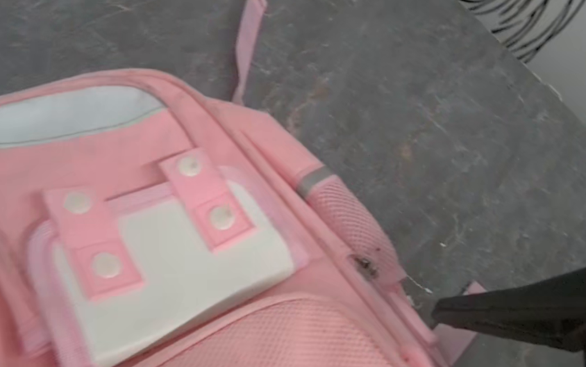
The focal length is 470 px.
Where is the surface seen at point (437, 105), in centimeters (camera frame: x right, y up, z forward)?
(14.9, 7.2, 51.0)

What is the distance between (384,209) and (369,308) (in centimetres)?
20.6

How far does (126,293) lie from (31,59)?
282 mm

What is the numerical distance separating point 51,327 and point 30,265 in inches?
1.10

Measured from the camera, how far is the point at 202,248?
211 mm

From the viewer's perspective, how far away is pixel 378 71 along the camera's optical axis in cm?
51.4

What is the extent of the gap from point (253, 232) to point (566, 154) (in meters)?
0.442

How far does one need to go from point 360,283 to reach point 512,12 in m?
0.566

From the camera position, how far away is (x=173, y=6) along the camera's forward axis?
47.7 centimetres

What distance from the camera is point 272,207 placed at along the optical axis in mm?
241

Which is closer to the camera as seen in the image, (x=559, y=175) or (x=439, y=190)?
(x=439, y=190)

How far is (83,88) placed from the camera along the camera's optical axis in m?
0.268

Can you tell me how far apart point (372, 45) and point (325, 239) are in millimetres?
340

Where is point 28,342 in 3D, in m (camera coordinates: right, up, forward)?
(-0.101, -0.057, 0.166)

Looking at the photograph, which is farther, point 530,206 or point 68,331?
point 530,206

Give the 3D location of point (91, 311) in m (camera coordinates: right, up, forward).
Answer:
(-0.081, -0.048, 0.177)

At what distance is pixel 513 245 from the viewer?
428 millimetres

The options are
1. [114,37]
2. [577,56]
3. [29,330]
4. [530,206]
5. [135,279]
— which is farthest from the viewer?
[577,56]

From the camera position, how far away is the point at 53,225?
195 millimetres

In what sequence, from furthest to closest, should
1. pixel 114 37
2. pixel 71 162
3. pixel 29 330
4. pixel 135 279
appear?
pixel 114 37 → pixel 71 162 → pixel 135 279 → pixel 29 330

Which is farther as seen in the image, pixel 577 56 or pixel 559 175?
pixel 577 56

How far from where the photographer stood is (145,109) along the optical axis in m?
0.273

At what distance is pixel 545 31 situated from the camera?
641 mm
